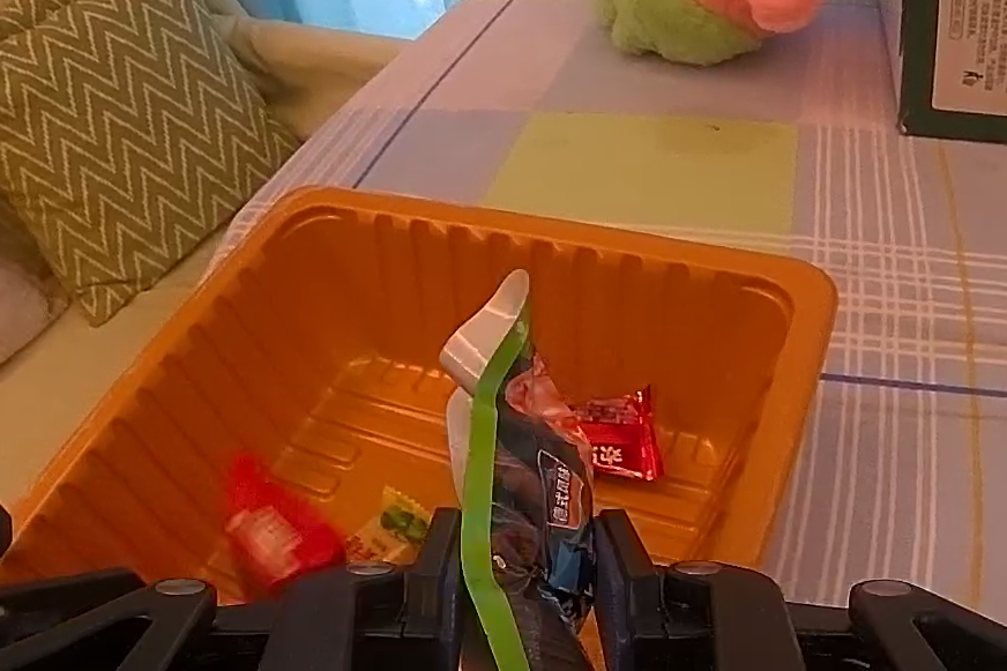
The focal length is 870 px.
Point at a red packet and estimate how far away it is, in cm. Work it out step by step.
Location: (618, 424)
Opposite edges: (611, 397), (631, 477)
Size in pixels = sqrt((631 - 611)^2 + (477 - 397)^2) = 82 px
True size ≈ 2.9 cm
Distance from the camera = focal length * true size / size in pixels = 870 * 2.9 / 82 = 30.8 cm
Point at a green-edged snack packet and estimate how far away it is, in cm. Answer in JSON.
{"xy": [515, 440], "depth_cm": 13.9}
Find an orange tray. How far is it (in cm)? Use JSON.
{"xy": [303, 351], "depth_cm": 33.6}
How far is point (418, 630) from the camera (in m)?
0.092
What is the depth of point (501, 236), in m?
0.301
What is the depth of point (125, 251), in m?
0.975
